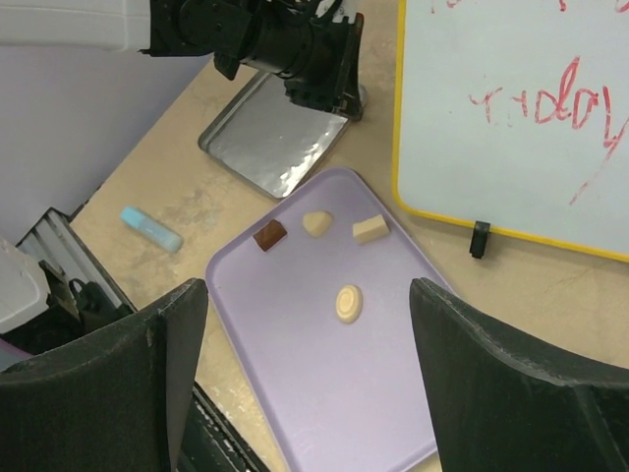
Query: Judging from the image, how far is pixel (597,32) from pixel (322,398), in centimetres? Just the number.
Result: 36.8
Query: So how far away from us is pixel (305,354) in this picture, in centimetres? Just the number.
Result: 43.4
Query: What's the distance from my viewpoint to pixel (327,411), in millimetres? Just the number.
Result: 404
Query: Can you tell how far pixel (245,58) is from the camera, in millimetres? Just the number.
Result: 358
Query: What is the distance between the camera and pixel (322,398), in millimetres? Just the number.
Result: 410
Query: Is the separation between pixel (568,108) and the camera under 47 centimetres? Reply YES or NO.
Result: YES.
